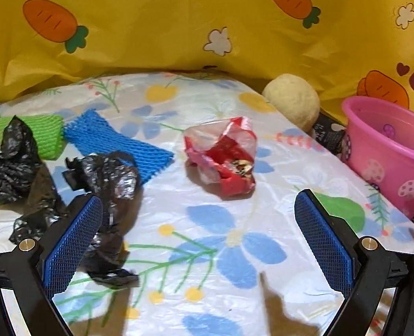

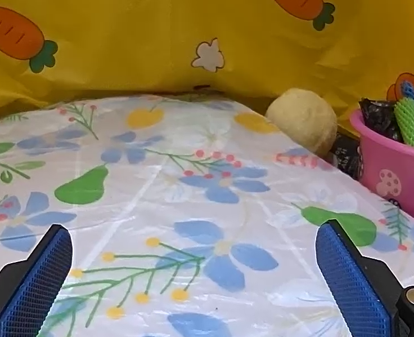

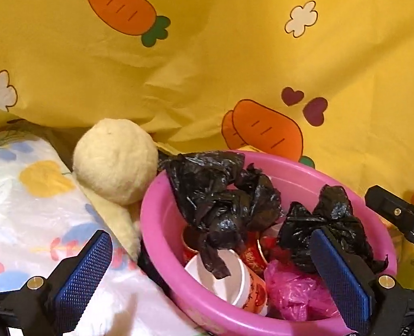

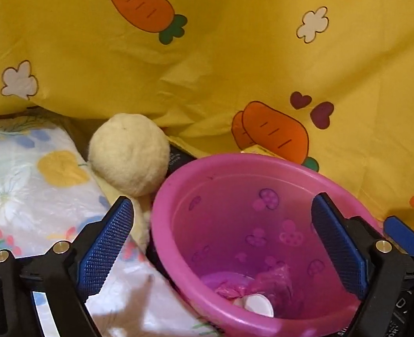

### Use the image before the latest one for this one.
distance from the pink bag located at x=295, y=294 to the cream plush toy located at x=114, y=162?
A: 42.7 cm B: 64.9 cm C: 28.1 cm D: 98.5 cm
C

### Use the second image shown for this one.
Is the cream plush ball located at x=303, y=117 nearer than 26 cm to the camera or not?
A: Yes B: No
B

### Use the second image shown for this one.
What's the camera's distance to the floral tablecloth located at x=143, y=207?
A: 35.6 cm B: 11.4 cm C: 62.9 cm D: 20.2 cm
A

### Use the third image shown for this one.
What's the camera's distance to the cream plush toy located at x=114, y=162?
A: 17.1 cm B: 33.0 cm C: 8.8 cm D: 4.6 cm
B

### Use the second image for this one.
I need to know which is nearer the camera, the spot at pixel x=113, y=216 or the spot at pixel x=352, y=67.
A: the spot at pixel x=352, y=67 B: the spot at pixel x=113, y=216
B

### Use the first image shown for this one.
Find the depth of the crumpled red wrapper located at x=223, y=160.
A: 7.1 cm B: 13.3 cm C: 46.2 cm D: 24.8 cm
D

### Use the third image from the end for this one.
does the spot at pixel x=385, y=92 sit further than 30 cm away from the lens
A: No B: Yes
B

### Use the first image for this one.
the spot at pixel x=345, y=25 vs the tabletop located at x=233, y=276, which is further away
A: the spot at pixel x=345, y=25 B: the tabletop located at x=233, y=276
A

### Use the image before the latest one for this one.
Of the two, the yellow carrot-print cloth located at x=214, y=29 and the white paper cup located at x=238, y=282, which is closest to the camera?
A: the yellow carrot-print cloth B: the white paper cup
B

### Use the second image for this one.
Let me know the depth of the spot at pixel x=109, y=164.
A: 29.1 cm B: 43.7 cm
B

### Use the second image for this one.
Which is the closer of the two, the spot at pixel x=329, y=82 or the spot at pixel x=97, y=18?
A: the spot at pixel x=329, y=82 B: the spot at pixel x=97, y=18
B

